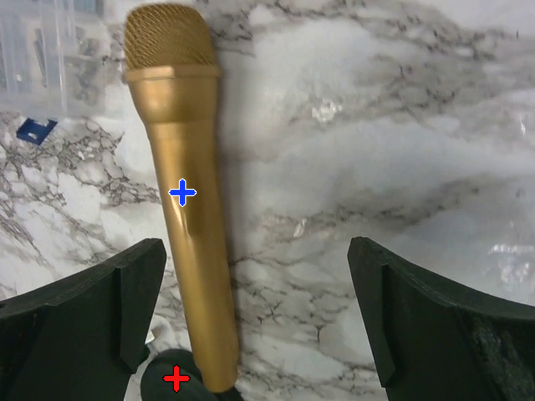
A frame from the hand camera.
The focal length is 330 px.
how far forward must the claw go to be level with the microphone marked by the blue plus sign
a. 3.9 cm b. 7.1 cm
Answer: a
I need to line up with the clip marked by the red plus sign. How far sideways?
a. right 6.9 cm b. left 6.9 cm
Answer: b
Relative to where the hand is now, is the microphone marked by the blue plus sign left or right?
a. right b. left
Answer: b
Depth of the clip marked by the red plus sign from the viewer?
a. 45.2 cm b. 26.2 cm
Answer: b
